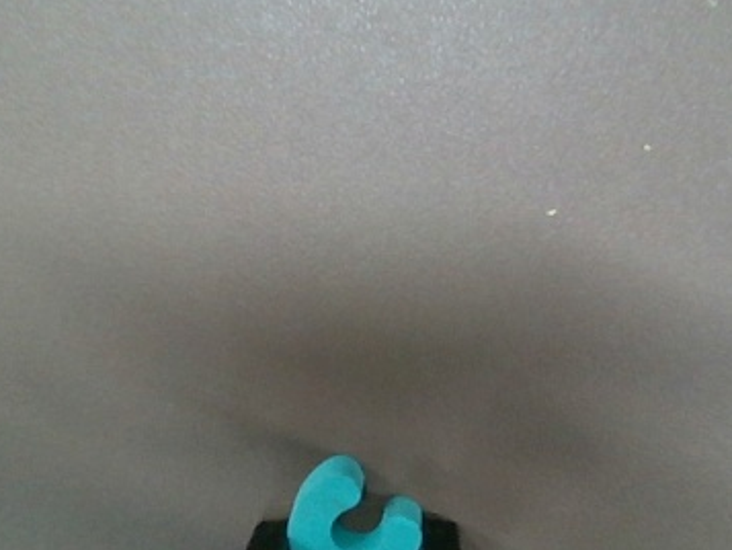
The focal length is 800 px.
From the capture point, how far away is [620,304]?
144mm

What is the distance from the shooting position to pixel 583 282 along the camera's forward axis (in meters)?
0.144

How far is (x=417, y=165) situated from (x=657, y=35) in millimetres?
48

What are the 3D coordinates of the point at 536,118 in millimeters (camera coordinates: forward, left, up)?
(139, -30, 28)

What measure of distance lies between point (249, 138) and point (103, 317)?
43 mm

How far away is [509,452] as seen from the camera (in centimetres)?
15.0

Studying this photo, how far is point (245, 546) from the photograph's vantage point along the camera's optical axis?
0.156m

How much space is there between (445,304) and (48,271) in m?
0.073

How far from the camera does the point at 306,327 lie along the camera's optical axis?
147 mm

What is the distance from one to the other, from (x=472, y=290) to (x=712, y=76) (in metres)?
0.057

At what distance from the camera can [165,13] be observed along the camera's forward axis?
13.9cm

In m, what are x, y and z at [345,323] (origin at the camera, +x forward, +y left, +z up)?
(0.147, 0.004, -0.009)

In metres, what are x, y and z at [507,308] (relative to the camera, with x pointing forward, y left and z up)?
(0.145, -0.026, -0.006)

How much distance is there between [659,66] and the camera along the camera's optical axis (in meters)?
0.137

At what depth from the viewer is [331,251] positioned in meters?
0.145

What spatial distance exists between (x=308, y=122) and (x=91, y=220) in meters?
0.043

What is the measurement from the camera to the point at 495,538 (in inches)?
6.03
